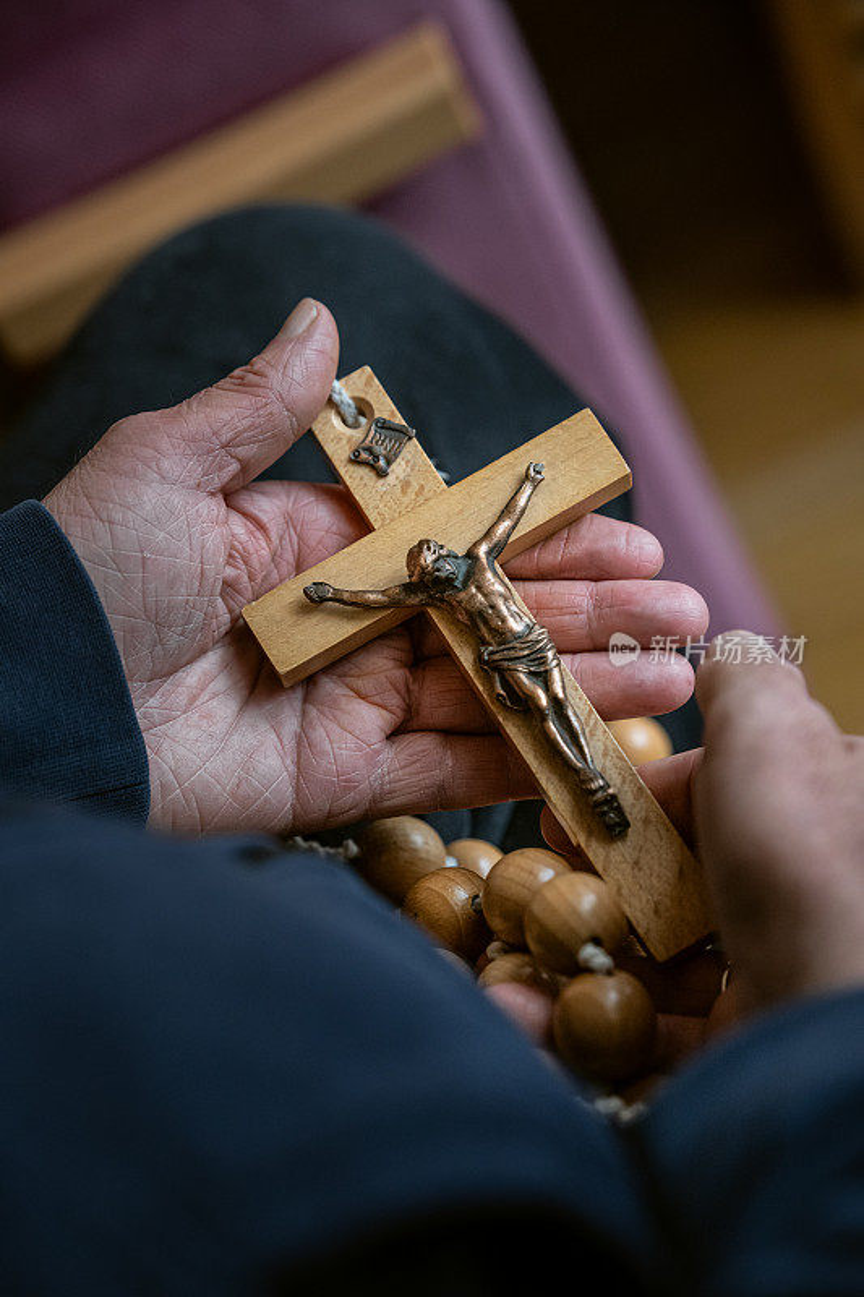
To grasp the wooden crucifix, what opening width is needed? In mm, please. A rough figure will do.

105

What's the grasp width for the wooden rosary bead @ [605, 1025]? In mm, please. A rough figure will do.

25

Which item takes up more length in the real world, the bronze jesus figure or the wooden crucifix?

wooden crucifix

